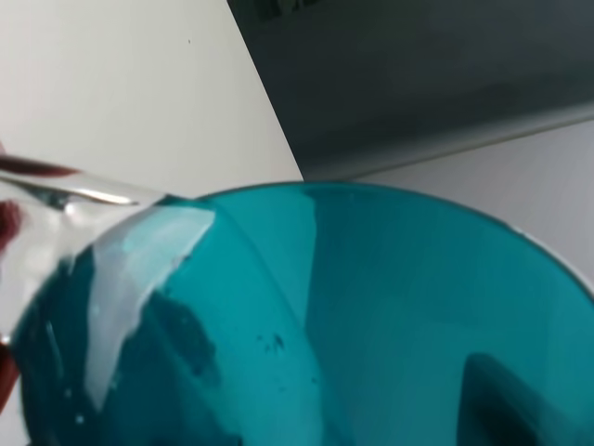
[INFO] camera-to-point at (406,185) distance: 67.3cm
